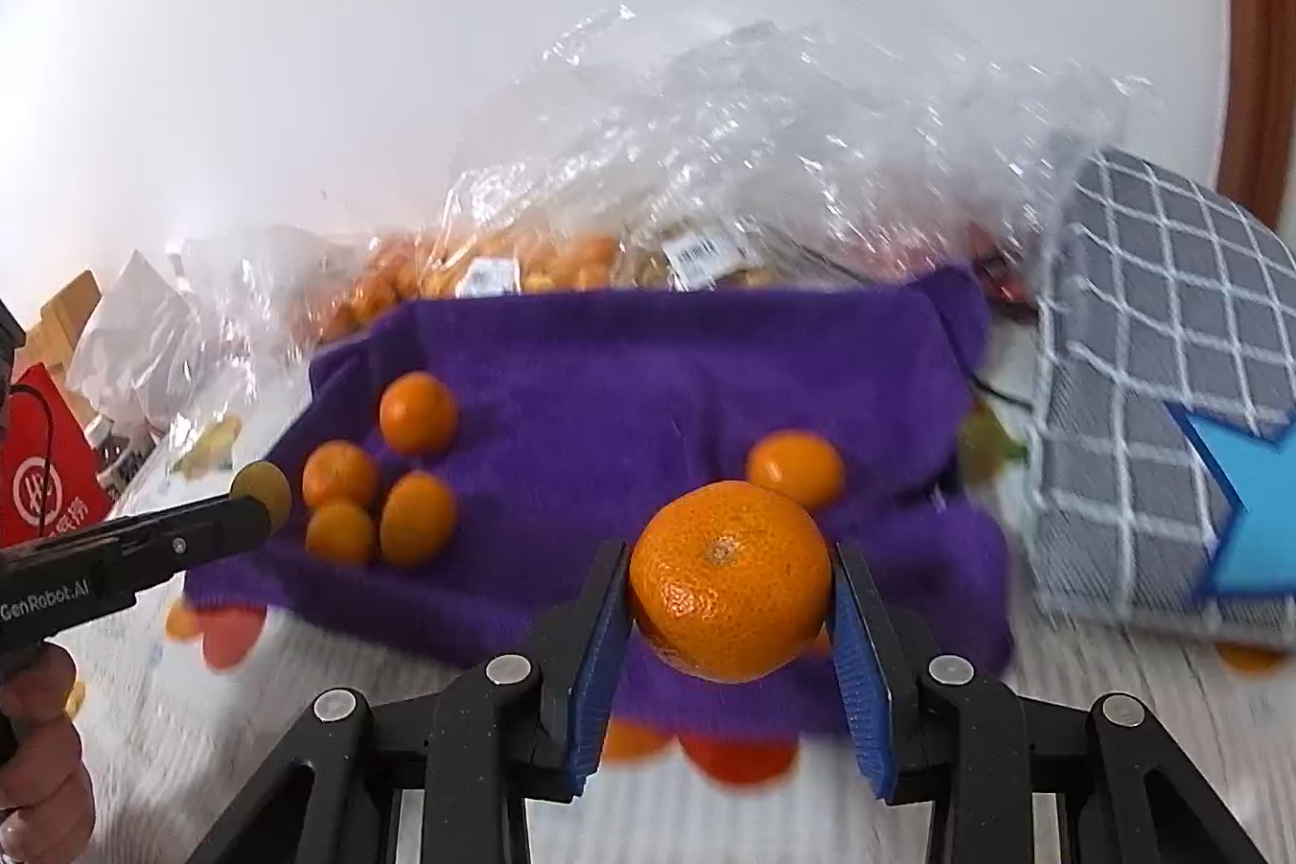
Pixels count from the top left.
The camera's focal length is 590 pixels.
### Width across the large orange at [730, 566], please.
3.9 centimetres.

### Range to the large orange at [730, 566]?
10.3 centimetres.

